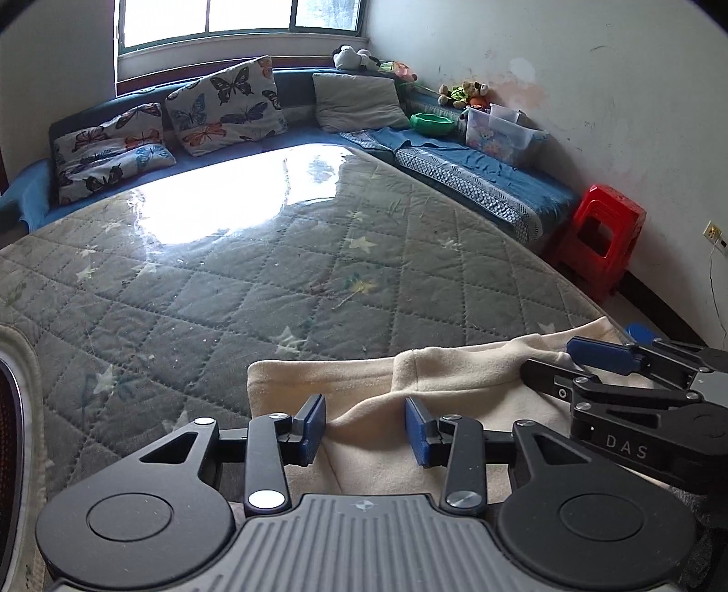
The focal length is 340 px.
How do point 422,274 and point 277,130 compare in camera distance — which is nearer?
point 422,274

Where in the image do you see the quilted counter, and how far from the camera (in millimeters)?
(273,273), 257 millimeters

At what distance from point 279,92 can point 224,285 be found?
190.1cm

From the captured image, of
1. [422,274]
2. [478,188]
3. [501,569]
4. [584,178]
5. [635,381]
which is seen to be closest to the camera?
[501,569]

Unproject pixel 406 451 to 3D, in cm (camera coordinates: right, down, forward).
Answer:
(1.9, 6.0, 14.8)

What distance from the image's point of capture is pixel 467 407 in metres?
0.168

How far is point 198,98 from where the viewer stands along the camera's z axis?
128.3cm

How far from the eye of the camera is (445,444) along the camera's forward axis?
0.097m

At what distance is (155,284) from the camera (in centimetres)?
23.5

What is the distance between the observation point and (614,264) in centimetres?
124.1

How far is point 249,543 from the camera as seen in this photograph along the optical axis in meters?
0.047

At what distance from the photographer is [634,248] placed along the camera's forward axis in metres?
1.354

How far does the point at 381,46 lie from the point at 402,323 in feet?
9.888

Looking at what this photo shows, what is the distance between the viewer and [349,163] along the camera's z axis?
1.476 feet

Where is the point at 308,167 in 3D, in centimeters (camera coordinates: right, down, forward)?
(-7.9, -20.9, 42.4)

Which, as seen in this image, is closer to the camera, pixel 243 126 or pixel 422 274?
pixel 422 274

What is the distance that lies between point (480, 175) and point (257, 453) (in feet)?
5.187

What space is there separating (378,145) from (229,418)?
168.3 cm

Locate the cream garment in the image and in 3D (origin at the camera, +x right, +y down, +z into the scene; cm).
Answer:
(364, 387), at (-0.1, 3.5, 17.7)
